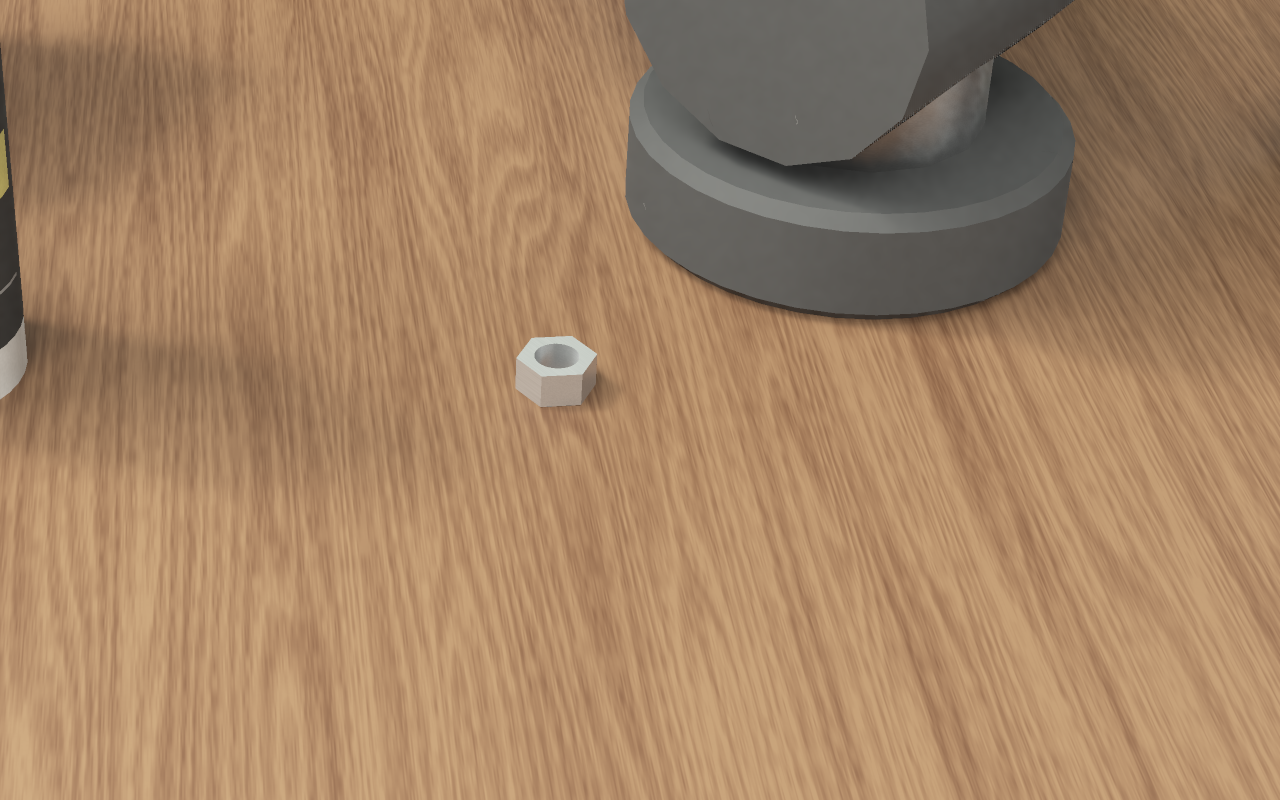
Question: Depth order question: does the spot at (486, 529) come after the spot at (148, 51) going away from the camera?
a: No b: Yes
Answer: a

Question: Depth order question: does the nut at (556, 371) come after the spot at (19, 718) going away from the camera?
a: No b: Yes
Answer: b

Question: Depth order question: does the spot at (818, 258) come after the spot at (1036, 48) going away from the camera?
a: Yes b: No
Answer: b

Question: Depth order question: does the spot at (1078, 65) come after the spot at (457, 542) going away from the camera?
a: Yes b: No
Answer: a

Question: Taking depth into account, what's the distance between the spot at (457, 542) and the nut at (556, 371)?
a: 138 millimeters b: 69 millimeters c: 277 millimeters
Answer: b

